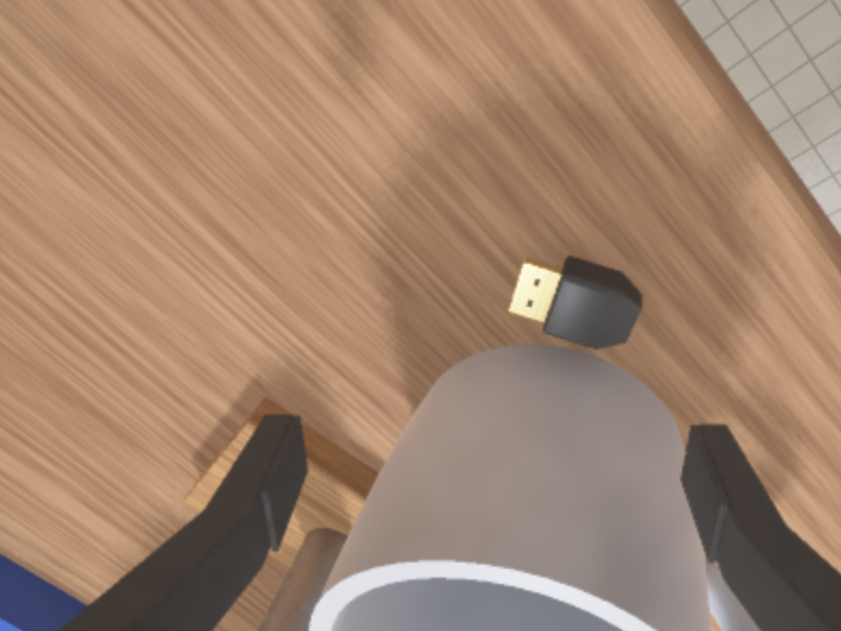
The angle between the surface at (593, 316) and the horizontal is 0 deg.
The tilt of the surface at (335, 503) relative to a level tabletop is 0 deg.
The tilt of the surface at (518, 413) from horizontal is 86 deg.
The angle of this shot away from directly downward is 40 deg.
